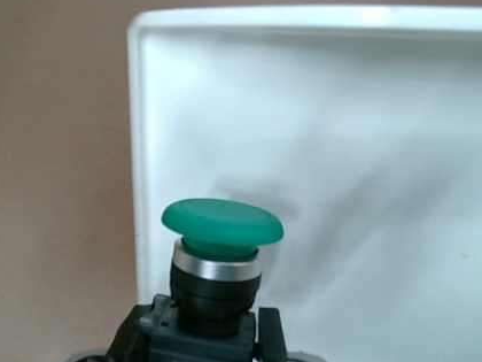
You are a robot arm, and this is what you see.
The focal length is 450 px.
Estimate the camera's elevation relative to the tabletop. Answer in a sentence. It's 24.7 centimetres up.
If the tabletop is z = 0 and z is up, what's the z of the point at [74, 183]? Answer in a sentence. It's 0.0 centimetres up.
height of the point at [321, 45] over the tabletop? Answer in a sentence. It's 2.0 centimetres up.
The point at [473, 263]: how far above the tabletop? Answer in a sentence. Its height is 3.5 centimetres.
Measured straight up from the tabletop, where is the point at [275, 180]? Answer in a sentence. It's 2.7 centimetres up.
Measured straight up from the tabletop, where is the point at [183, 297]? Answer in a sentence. It's 13.0 centimetres up.
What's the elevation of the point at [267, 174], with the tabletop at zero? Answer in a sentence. It's 2.6 centimetres up.
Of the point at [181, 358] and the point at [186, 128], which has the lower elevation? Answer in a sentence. It's the point at [186, 128].
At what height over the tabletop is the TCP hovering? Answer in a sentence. The tips are 10.9 centimetres up.
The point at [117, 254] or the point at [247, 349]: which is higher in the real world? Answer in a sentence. The point at [247, 349] is higher.
